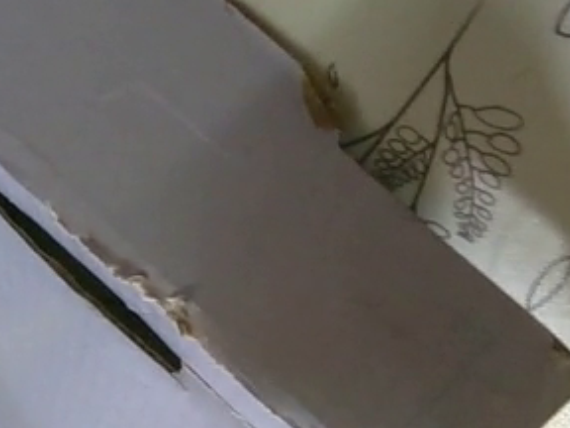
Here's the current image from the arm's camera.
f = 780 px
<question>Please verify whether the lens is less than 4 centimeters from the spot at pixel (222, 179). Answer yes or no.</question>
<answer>no</answer>
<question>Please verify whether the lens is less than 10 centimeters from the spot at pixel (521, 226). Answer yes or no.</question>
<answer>yes</answer>
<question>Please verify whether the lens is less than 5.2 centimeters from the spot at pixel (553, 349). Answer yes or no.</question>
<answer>no</answer>
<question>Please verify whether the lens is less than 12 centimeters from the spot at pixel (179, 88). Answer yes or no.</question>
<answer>yes</answer>
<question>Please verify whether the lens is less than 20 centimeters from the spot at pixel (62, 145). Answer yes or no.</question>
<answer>yes</answer>
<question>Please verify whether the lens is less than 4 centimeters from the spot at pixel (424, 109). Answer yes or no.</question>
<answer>no</answer>
